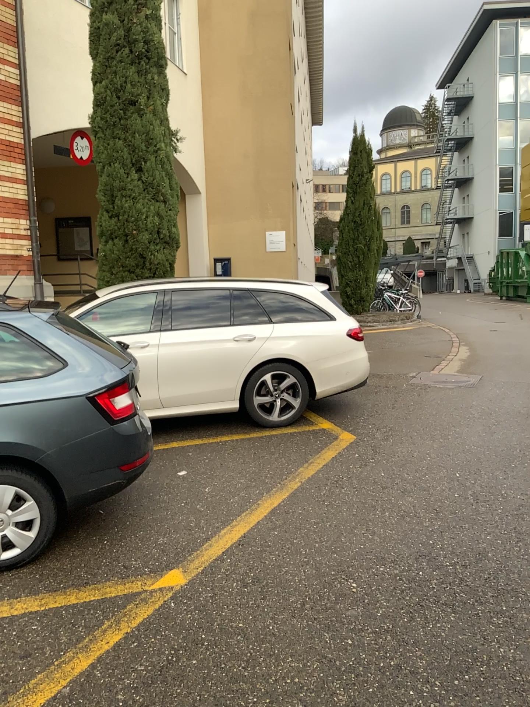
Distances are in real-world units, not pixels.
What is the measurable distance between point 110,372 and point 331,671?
82.5 inches

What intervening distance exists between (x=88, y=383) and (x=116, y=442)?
0.37m

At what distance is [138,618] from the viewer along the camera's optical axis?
272 centimetres

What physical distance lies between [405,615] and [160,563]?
1.31 meters

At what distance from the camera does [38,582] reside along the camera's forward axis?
306 cm

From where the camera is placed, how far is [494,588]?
9.45 feet

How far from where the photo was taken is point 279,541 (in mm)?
3436

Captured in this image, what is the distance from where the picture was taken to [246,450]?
4965mm

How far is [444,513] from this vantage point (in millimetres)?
3705

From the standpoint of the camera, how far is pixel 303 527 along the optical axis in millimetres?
3598

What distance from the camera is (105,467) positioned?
3426 millimetres

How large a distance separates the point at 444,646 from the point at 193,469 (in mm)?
2457

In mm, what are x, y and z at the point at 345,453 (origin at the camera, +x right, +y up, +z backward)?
(664, -876, -4820)

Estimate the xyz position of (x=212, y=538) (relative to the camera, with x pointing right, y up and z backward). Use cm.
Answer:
(-30, -114, -347)

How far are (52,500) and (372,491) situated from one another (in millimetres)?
2091

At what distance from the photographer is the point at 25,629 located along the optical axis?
266 centimetres

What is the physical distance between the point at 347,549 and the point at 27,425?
1.89m

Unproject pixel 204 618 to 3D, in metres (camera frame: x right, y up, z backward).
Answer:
(-0.27, -1.26, -2.71)
